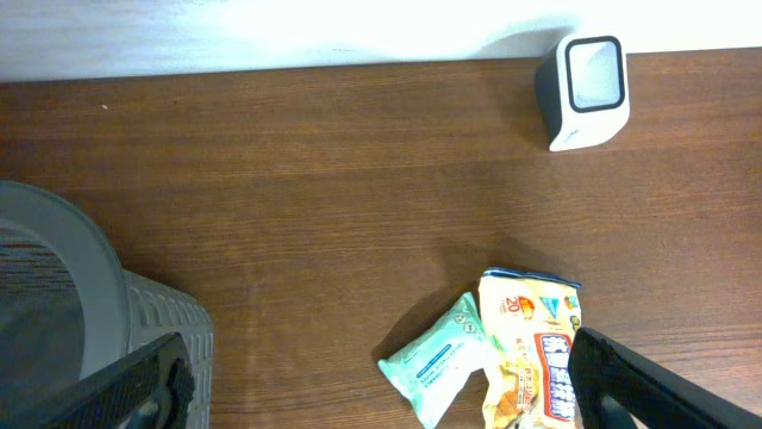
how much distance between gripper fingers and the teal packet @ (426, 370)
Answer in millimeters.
350 millimeters away.
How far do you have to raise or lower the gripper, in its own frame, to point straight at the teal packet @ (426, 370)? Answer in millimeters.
Move 260 millimeters down.
